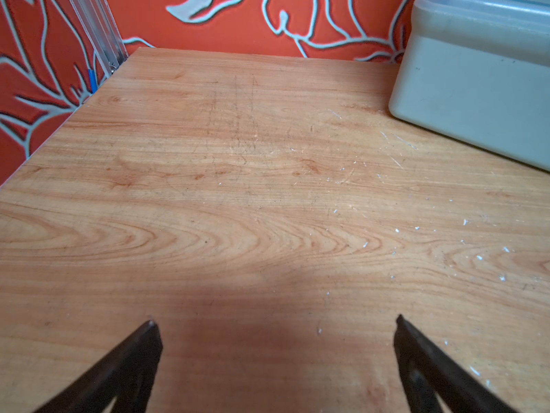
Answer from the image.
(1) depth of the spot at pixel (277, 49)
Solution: 40.5 cm
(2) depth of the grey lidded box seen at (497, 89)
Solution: 22.0 cm
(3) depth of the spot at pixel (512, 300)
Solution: 16.7 cm
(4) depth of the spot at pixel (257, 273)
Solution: 17.3 cm
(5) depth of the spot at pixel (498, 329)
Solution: 15.6 cm
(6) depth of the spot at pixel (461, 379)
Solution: 6.6 cm
